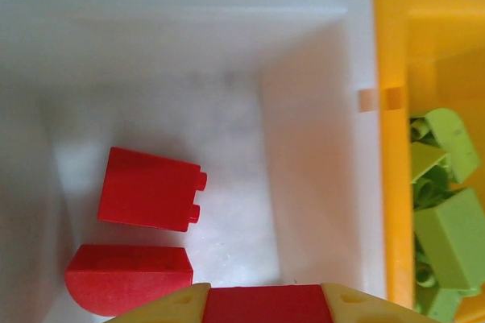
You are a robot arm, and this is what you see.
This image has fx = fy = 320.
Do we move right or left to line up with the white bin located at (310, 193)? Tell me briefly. Right, as far as I can tell.
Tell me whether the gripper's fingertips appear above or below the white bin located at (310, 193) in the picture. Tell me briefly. The gripper's fingertips appear below the white bin located at (310, 193) in the picture.
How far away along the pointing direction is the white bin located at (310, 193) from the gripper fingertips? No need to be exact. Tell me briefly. Something like 40 millimeters.
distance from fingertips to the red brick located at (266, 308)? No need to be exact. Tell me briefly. It's 21 millimeters.
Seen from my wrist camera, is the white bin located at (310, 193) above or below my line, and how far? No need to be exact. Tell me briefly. Should be 15 millimeters up.
